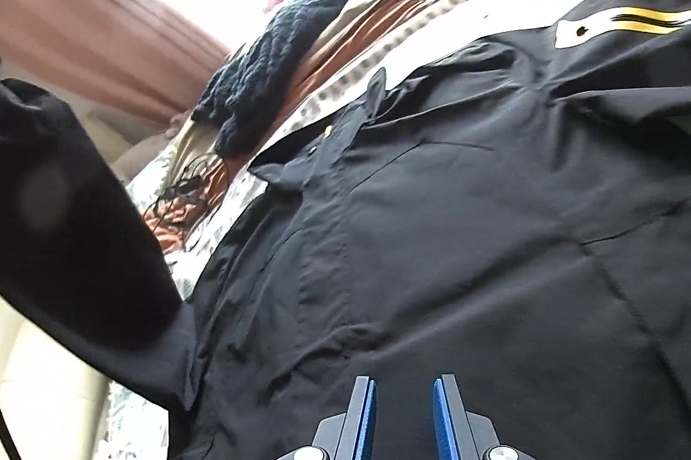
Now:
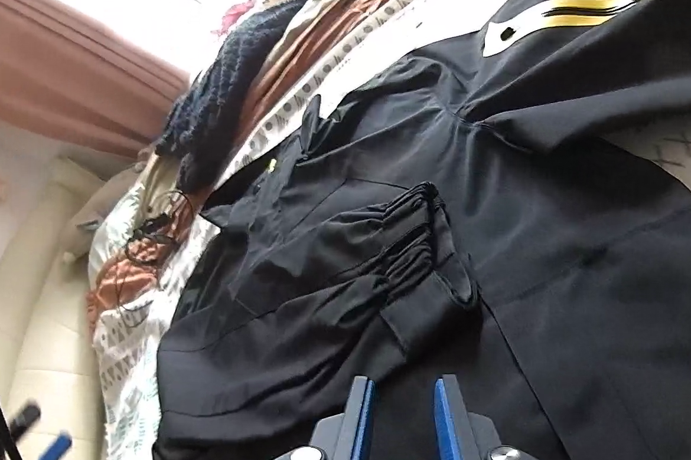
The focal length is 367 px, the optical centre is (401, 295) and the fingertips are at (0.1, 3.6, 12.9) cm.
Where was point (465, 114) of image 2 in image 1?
[550, 90]
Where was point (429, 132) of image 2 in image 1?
[511, 104]
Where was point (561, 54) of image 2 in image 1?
[638, 51]
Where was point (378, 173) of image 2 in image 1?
[457, 137]
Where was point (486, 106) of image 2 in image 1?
[570, 85]
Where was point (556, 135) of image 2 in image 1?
[640, 112]
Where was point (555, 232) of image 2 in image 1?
[640, 188]
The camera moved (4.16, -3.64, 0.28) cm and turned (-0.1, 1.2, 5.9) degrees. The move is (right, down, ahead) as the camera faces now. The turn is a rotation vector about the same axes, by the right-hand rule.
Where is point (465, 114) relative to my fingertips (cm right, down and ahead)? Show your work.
Match in image 1: (550, 90)
Lens distortion: too large to triangulate
Estimated depth ≈ 20.5 cm
Right of the camera ≈ 4.0 cm
Down from the camera ≈ -11.3 cm
Offset = (right, down, depth) - fingertips = (4.0, -11.3, 20.5) - (0.1, 3.6, 12.9) = (3.9, -14.9, 7.6) cm
Between the fingers? no
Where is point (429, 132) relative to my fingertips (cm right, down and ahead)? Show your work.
Match in image 1: (511, 104)
Lens distortion: too large to triangulate
Estimated depth ≈ 23.2 cm
Right of the camera ≈ 1.9 cm
Down from the camera ≈ -11.1 cm
Offset = (right, down, depth) - fingertips = (1.9, -11.1, 23.2) - (0.1, 3.6, 12.9) = (1.8, -14.7, 10.3) cm
Between the fingers? no
